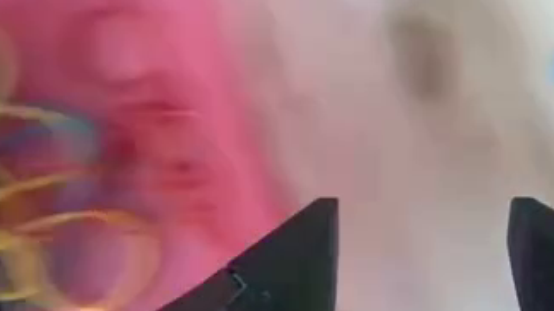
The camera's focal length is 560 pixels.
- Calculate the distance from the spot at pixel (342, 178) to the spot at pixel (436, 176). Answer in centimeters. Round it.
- 3cm
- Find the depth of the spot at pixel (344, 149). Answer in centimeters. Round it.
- 20cm
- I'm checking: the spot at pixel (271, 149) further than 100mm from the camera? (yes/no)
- Yes
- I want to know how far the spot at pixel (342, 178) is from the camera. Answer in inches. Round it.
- 8in
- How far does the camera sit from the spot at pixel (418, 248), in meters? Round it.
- 0.20m
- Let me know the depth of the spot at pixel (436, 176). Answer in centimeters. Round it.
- 19cm
